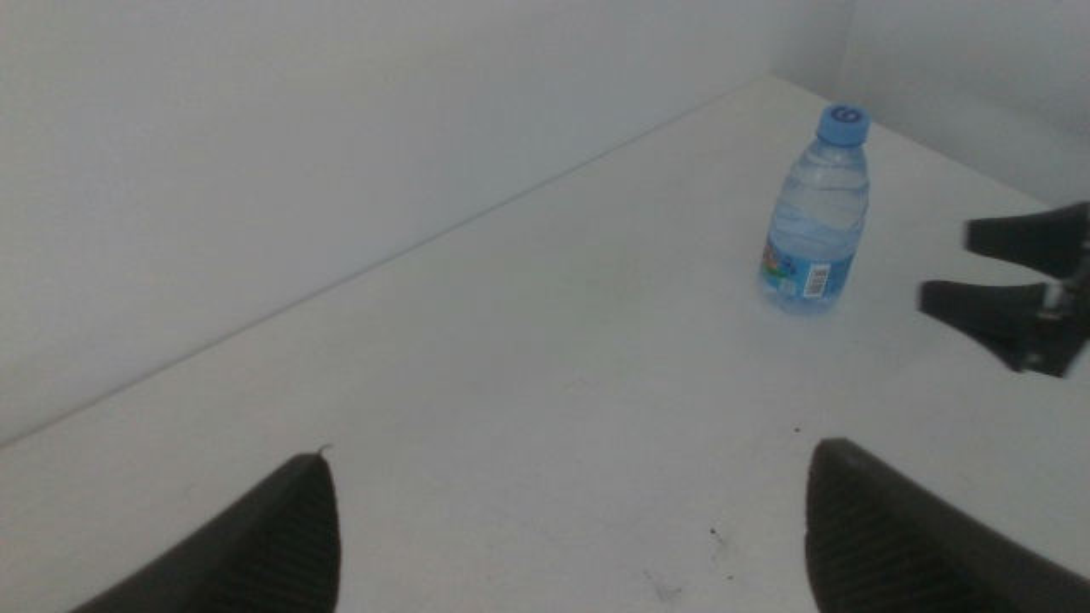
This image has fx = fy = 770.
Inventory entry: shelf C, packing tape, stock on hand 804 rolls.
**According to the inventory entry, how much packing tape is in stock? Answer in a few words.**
804 rolls

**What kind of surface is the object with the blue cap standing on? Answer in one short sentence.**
It is standing on a plain, pale flat surface.

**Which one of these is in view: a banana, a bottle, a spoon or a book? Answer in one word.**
Bottle

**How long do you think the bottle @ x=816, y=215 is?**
I make the bottle @ x=816, y=215 about 150 mm.

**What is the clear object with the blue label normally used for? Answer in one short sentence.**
It is normally used for holding drinking water.

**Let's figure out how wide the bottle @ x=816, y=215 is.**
I'd estimate 61 mm.

